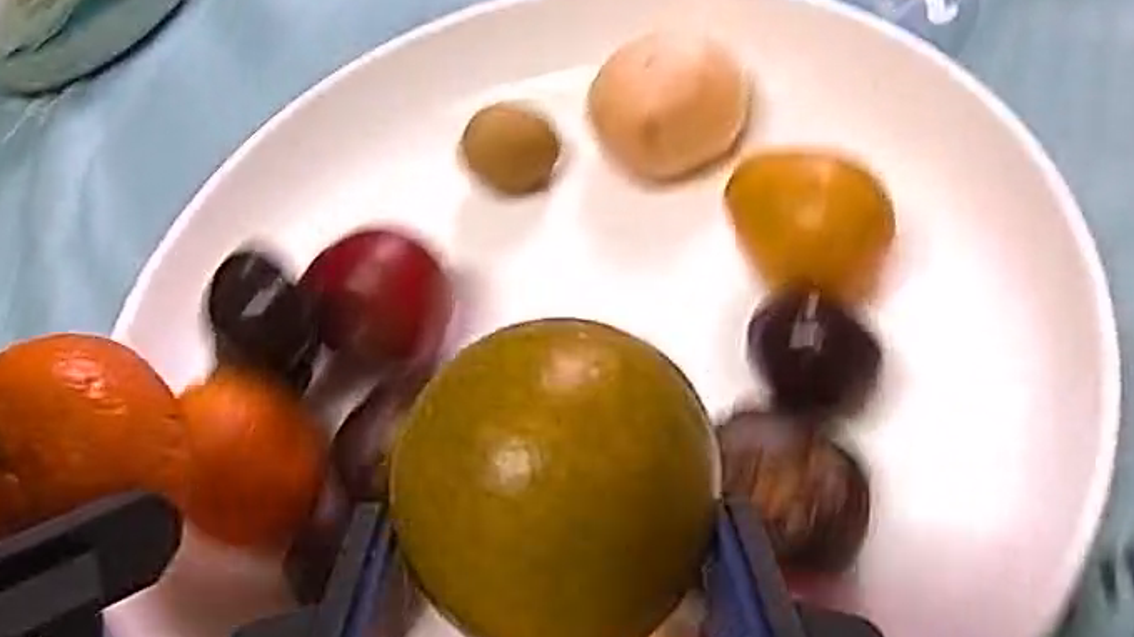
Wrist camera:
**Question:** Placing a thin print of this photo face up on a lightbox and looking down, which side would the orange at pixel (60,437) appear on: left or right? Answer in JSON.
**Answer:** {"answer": "left"}

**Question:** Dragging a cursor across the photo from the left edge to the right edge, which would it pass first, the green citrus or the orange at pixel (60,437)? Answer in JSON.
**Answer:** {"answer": "the orange"}

